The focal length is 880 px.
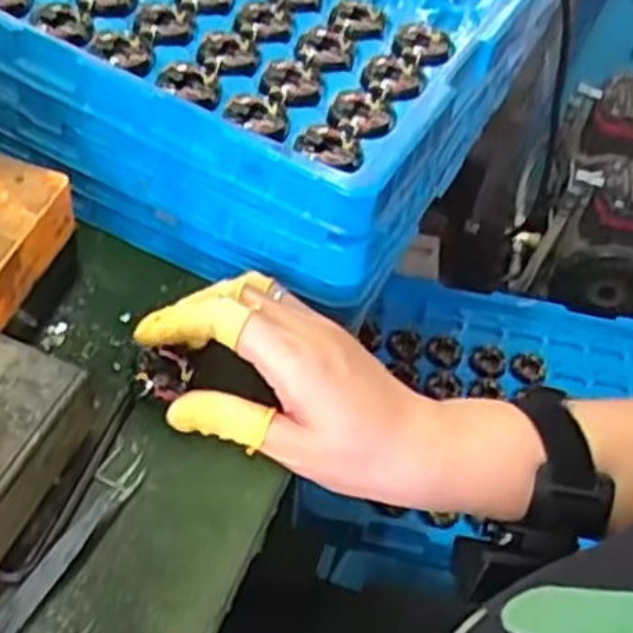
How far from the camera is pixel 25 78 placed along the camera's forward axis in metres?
0.432

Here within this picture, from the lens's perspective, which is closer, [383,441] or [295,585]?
[383,441]

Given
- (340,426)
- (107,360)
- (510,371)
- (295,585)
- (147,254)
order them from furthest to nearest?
(510,371) → (295,585) → (147,254) → (107,360) → (340,426)

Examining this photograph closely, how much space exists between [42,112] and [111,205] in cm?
5.8

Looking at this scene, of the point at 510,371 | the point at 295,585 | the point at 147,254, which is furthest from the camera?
the point at 510,371

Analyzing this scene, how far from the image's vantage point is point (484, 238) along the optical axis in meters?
1.072

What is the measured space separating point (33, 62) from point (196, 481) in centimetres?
21.8

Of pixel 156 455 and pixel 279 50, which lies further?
pixel 279 50

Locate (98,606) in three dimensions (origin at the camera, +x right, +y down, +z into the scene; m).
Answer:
(-0.086, 0.114, 0.344)

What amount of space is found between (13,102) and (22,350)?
0.512 ft

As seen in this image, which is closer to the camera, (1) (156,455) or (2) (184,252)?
(1) (156,455)

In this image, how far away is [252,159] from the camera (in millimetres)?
397

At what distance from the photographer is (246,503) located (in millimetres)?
381

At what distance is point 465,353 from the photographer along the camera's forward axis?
0.800m

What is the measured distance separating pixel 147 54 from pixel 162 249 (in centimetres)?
10.0

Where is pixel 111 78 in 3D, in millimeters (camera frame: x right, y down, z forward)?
(-97, -112, 412)

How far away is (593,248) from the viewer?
2.987 ft

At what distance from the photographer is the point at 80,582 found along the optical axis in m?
0.350

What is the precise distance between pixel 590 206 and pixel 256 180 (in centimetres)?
57.1

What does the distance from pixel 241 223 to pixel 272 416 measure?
9.8 cm

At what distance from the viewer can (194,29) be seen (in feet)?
1.536

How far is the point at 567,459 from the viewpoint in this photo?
0.395 meters

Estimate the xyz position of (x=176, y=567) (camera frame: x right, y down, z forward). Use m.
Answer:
(-0.058, 0.103, 0.360)
